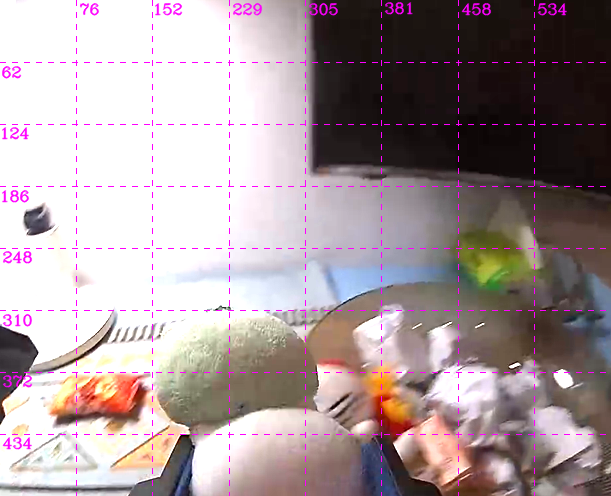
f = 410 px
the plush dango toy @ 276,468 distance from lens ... 8.8 cm
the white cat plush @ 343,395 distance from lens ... 21.9 cm
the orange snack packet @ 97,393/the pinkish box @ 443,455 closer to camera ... the pinkish box
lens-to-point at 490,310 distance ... 34.8 cm
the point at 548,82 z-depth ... 37.0 cm
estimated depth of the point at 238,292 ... 48.7 cm
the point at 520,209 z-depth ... 47.6 cm
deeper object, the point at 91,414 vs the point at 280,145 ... the point at 280,145
